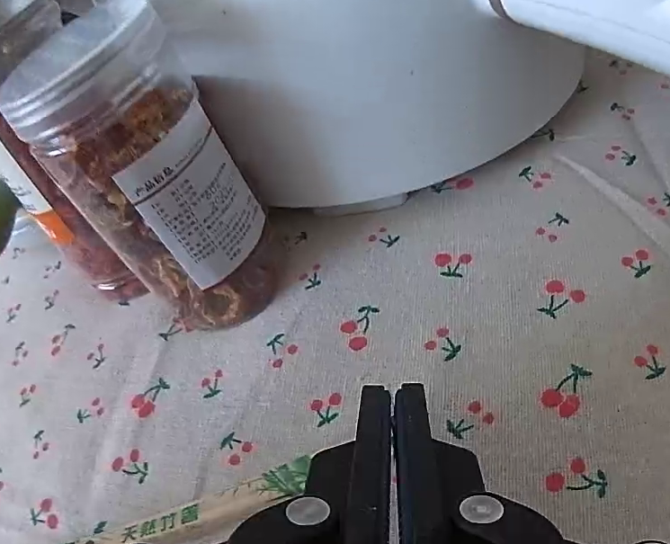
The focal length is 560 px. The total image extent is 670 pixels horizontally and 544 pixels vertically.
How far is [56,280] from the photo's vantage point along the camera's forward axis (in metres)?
0.28

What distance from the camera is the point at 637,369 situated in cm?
14.9

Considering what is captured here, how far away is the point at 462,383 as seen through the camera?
6.61 inches

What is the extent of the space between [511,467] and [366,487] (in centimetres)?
7.5

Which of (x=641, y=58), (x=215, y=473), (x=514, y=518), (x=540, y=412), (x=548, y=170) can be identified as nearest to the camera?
(x=514, y=518)

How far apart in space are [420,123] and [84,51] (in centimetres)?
11.4

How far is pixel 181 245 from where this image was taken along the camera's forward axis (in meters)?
0.18

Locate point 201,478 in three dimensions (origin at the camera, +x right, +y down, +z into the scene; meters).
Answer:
(-0.046, 0.069, 0.175)

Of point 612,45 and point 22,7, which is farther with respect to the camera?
point 22,7

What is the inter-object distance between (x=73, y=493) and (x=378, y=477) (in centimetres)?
15.4

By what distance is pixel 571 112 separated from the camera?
0.23 metres

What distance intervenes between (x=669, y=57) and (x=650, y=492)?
0.11 meters

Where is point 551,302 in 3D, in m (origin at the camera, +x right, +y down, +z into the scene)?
(0.072, 0.010, 0.174)

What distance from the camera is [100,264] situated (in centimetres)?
23.0

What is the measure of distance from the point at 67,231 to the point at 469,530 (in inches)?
7.89

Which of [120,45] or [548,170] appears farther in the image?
[548,170]

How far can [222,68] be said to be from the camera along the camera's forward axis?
0.555ft

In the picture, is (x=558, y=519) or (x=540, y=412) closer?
(x=558, y=519)

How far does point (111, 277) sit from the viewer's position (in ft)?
0.78

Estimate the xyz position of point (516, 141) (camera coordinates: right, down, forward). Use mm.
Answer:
(71, -52, 206)

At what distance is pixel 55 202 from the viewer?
0.20 meters

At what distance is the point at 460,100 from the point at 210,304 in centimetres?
11.8

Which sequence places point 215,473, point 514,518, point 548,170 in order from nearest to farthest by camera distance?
point 514,518, point 215,473, point 548,170
